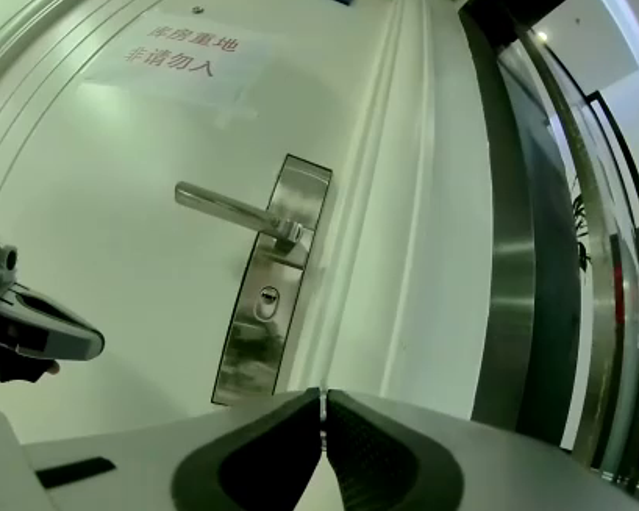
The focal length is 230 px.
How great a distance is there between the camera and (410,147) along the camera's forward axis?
332mm

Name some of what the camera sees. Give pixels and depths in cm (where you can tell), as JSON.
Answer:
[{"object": "key", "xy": [324, 411]}, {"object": "keyhole", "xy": [269, 297], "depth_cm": 26.8}]

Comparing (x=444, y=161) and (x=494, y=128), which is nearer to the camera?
(x=444, y=161)

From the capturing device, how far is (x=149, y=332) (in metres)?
0.231

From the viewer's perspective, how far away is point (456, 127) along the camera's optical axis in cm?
42.2

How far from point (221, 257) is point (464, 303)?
0.359 meters

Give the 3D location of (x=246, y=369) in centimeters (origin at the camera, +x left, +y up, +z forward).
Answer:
(8.5, -12.9, 24.5)

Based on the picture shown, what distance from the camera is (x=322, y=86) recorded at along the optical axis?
0.378 metres

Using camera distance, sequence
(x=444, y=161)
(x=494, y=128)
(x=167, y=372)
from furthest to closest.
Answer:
(x=494, y=128)
(x=444, y=161)
(x=167, y=372)

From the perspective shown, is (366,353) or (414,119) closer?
(366,353)

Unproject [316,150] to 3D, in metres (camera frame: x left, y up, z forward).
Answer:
(0.005, 0.157, 0.342)

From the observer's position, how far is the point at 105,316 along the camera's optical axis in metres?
0.218

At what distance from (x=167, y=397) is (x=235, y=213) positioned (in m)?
0.225

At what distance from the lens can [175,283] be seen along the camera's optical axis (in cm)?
25.2

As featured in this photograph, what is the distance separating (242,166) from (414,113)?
0.293 metres

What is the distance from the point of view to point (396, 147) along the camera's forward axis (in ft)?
1.076

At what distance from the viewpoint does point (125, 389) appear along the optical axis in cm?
20.5

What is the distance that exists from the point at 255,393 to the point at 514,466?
0.262 meters
